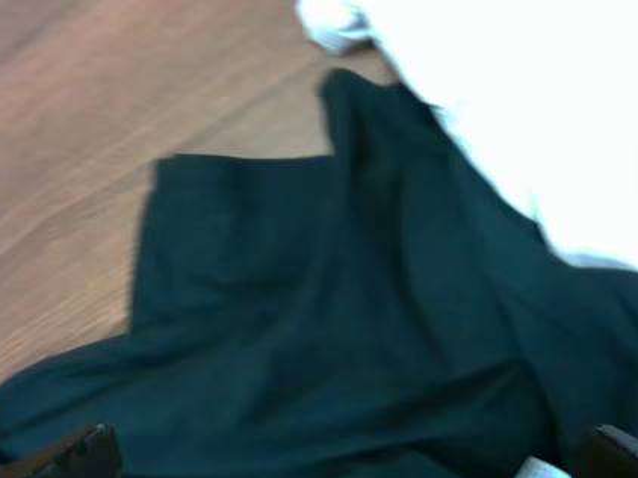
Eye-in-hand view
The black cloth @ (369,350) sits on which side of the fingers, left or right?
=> Looks like right.
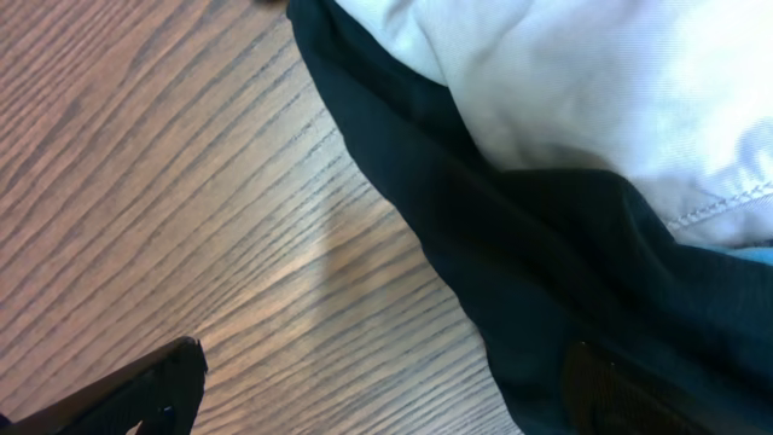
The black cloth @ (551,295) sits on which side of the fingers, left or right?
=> Looks like right.
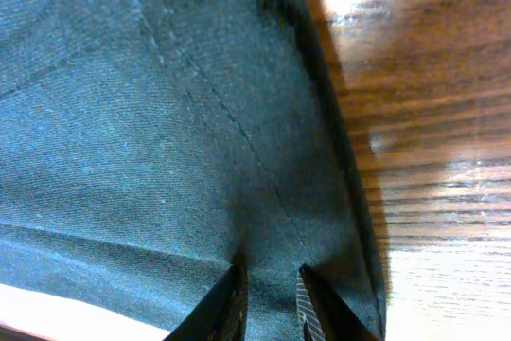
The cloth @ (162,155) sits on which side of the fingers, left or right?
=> Looks like left.
